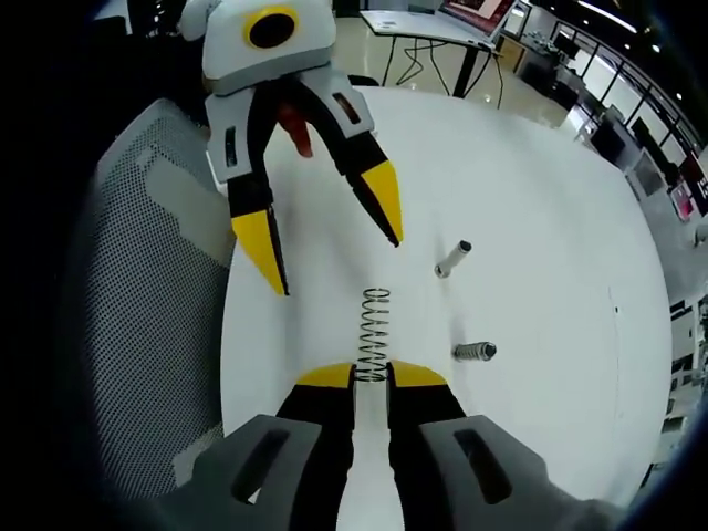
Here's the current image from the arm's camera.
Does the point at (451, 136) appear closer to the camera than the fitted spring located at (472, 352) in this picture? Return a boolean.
False
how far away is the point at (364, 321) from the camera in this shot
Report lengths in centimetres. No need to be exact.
21 centimetres, roughly.
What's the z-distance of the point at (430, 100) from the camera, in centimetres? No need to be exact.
38 centimetres from the camera.
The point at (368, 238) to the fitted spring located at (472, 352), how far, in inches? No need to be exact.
Around 6 inches, point to point.
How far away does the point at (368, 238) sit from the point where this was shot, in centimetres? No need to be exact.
Close to 24 centimetres.
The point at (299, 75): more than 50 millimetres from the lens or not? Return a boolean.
True
